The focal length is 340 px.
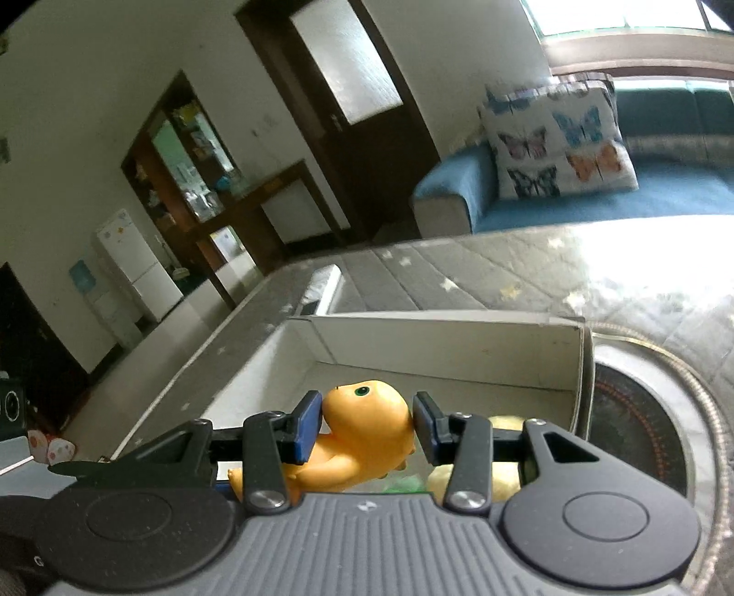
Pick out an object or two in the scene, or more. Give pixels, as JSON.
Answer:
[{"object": "pale green scrap", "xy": [404, 484]}]

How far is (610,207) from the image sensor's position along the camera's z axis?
0.918 meters

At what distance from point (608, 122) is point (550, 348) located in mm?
1351

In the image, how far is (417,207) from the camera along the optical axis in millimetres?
1177

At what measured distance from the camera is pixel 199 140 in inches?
109.99

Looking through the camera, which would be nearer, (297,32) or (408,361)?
(408,361)

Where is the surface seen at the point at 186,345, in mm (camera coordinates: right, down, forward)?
(-2009, 320, 3364)

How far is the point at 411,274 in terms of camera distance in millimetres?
463

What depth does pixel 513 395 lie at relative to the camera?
0.243 metres

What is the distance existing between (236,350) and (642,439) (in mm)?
534

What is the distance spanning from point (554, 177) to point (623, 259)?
1063 millimetres

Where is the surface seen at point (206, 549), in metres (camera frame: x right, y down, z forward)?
(-0.026, 0.038, 0.041)

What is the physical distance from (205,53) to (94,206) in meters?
2.710

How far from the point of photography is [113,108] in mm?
2615

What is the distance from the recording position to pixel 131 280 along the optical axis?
3372 mm

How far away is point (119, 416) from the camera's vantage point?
108.19 inches

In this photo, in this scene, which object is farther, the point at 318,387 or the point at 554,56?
the point at 554,56

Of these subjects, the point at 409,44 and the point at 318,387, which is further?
the point at 409,44
